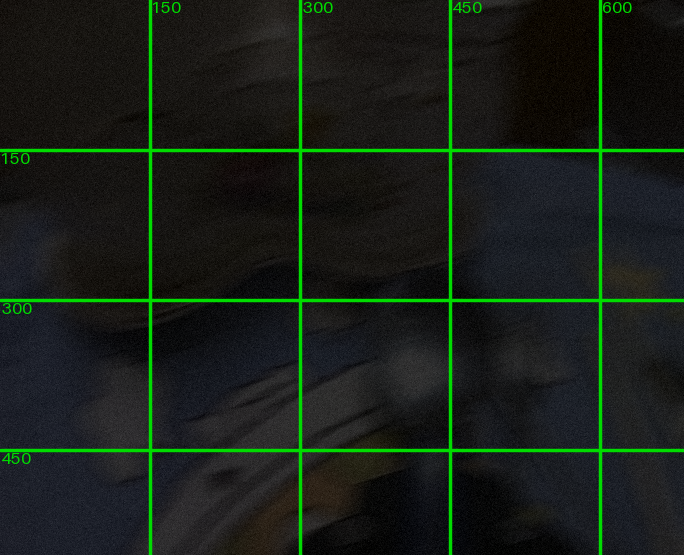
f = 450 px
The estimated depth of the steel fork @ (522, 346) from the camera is 6.8 inches.
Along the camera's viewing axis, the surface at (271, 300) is 6.9 inches out.
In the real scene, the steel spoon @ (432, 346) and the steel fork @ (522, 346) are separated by 2.2 inches, point to point.
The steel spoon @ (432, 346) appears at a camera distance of 5.4 inches.
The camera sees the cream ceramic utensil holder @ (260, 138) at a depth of 4.7 inches.
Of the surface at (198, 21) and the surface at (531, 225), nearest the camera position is the surface at (198, 21).
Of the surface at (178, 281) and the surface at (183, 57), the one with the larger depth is the surface at (178, 281).
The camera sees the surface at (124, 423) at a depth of 5.5 inches.
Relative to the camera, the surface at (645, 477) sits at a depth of 5.0 inches.
